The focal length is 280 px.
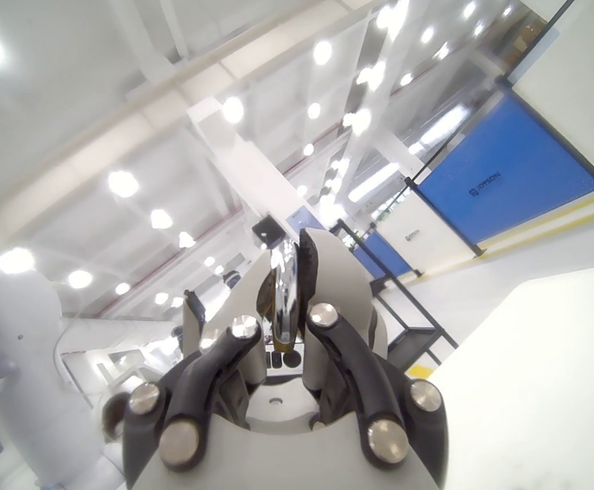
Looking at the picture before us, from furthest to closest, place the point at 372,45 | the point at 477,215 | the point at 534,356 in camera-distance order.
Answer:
the point at 372,45 → the point at 477,215 → the point at 534,356

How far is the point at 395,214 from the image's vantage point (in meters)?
3.869

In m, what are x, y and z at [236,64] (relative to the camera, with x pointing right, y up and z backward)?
(-0.641, 1.909, -2.916)

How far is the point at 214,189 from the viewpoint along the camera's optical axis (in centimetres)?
463.3

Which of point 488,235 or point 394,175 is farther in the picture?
point 394,175

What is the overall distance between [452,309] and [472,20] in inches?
196.78

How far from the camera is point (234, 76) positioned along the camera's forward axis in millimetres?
2895

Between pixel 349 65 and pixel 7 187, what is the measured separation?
4.503 metres

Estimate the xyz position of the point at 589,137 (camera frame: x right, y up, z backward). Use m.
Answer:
(1.889, 0.701, -1.680)

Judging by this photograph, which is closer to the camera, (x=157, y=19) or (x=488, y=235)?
(x=157, y=19)

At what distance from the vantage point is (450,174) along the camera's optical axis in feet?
9.154

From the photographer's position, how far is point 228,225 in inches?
213.23

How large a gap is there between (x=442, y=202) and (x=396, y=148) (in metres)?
2.677

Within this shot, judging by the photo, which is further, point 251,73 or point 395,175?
point 395,175

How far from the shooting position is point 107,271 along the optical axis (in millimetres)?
4356

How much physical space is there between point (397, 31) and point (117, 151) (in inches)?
153.90

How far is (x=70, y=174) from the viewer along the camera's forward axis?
2.600 metres

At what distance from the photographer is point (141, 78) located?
2.694 m

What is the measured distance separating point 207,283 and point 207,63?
4.231m

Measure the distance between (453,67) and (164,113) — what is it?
17.289 feet

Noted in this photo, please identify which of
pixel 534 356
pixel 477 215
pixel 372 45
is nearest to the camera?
pixel 534 356

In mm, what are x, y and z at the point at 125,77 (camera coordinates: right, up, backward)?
(-1653, 1620, -2594)

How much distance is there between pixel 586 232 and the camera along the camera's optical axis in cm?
177.9
